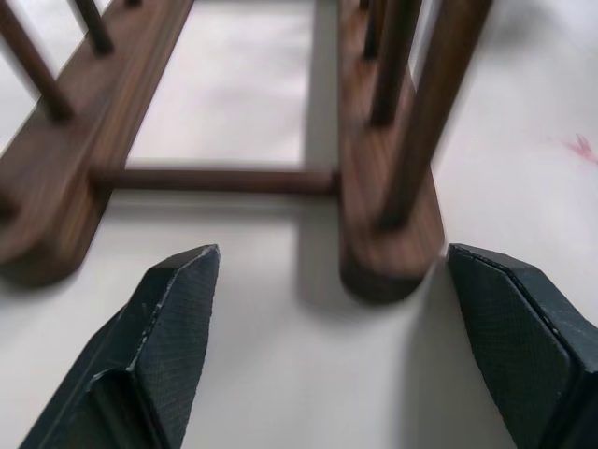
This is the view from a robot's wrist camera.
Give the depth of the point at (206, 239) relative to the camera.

11 cm.

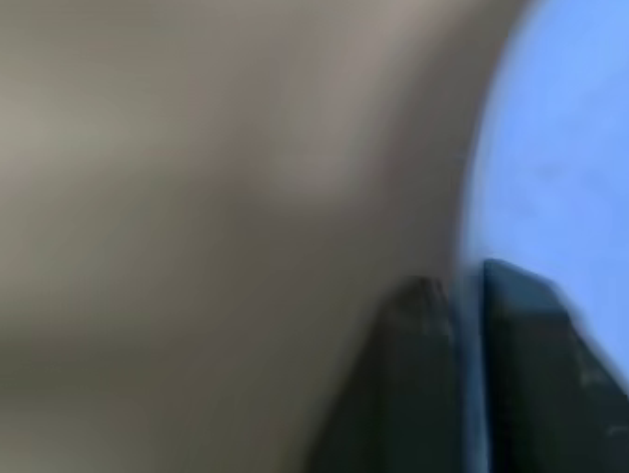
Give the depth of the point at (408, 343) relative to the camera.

7 cm.

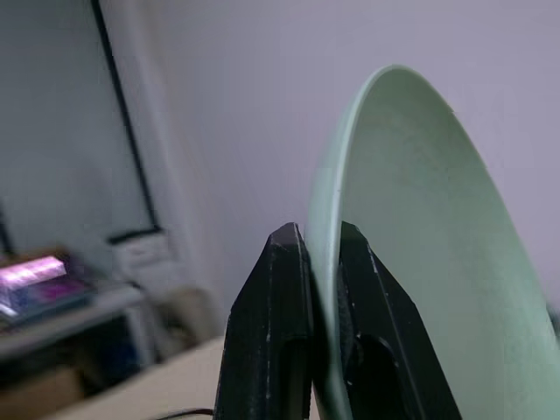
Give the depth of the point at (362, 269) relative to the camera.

7 cm.

